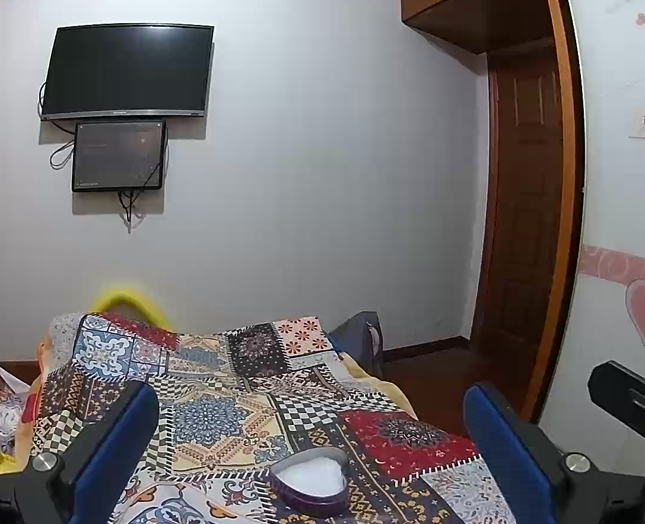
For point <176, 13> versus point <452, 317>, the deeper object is point <452, 317>.
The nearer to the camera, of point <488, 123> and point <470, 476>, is point <470, 476>.
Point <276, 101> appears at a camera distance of 1.58 meters.
